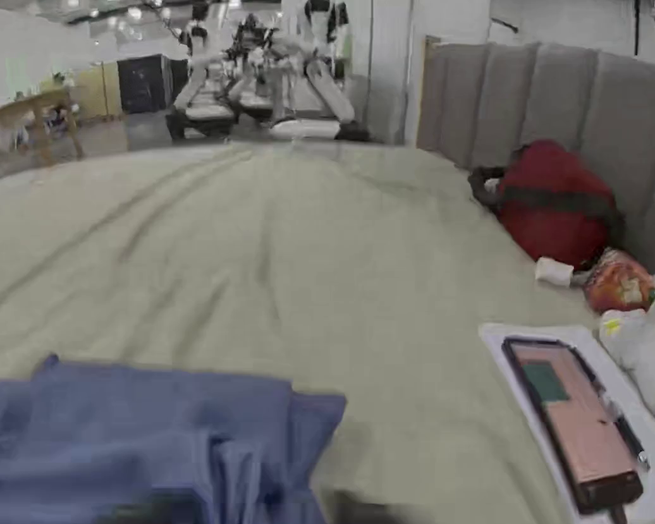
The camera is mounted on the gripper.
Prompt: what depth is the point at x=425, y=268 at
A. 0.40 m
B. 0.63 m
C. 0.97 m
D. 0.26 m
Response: A. 0.40 m

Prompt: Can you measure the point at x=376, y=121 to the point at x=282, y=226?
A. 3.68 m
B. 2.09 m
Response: A. 3.68 m

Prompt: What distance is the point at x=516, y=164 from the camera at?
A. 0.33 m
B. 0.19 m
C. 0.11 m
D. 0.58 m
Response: D. 0.58 m

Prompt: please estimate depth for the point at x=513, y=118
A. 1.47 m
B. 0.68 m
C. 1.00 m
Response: B. 0.68 m

